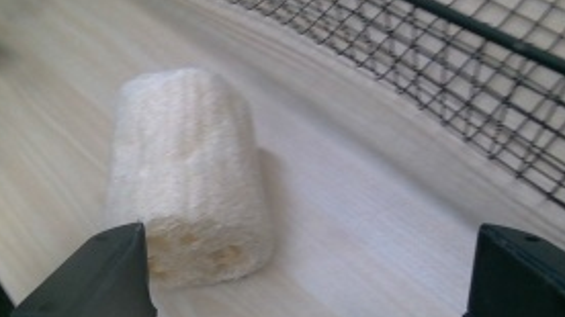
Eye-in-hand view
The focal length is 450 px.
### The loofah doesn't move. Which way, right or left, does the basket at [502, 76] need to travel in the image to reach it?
left

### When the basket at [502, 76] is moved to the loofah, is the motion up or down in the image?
down

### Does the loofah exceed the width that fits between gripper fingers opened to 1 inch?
Yes.

